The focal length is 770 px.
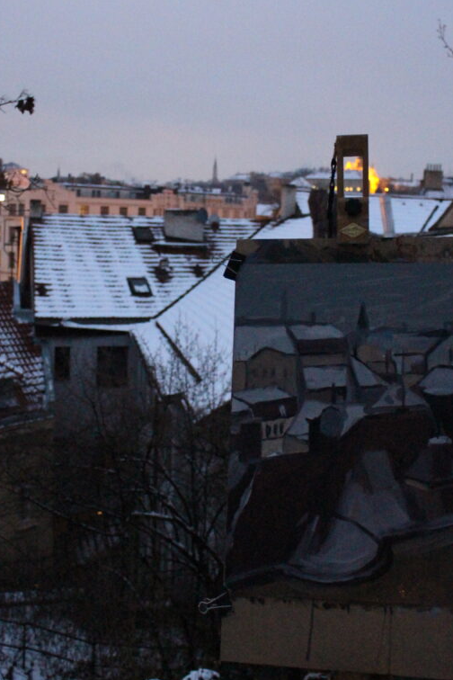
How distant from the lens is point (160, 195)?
74107 mm

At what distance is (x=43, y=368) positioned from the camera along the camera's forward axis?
17.9 metres

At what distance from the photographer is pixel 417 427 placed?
10.5ft

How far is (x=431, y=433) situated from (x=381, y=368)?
12.9 inches

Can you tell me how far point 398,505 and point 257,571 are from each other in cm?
64

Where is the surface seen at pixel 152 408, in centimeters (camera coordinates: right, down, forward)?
(-138, 127, 1431)

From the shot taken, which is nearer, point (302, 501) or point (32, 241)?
point (302, 501)

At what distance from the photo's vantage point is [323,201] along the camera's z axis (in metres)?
6.28

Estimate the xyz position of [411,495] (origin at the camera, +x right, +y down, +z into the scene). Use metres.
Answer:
(0.75, 0.63, 3.20)

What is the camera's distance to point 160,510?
13432 millimetres

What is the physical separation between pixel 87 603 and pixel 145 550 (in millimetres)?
2429

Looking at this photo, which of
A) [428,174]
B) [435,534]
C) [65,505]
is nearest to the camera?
[435,534]

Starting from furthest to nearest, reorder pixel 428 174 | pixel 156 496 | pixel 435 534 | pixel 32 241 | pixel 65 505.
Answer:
1. pixel 428 174
2. pixel 32 241
3. pixel 65 505
4. pixel 156 496
5. pixel 435 534

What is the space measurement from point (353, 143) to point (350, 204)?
11.9 inches

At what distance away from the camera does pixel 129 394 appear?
1647 cm

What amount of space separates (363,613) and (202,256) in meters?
20.2

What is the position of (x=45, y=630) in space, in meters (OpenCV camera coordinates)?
(-2.73, 4.36, 11.75)

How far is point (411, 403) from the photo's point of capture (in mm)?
3213

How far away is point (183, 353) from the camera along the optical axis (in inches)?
570

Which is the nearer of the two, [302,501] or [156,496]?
[302,501]

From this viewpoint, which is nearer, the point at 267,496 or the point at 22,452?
the point at 267,496

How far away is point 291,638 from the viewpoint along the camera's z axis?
3238 millimetres

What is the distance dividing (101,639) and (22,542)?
5132mm
